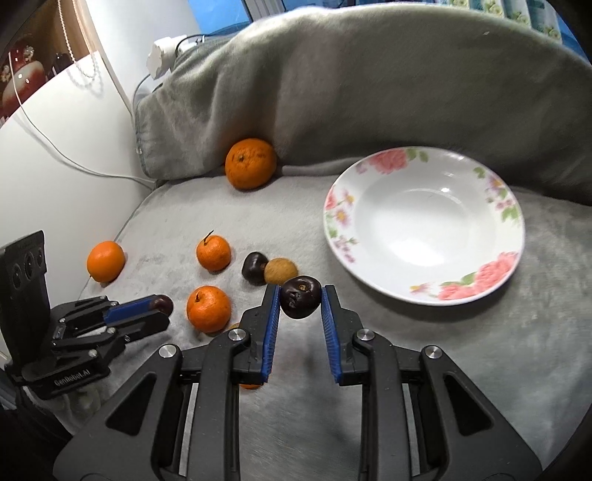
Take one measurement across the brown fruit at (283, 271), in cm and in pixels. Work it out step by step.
Actual span ≈ 2.8 cm
Endpoints: (263, 271), (298, 271)
Span in pixels = 298 - 263 = 35 px
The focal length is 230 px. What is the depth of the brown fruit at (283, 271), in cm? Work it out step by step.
Depth = focal length × actual span / span in pixels = 230 × 2.8 / 35 = 18.4 cm
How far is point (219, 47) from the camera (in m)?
0.210
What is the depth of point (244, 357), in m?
0.069
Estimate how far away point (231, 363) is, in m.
0.063
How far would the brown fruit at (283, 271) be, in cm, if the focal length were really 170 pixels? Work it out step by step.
Depth = focal length × actual span / span in pixels = 170 × 2.8 / 35 = 13.6 cm
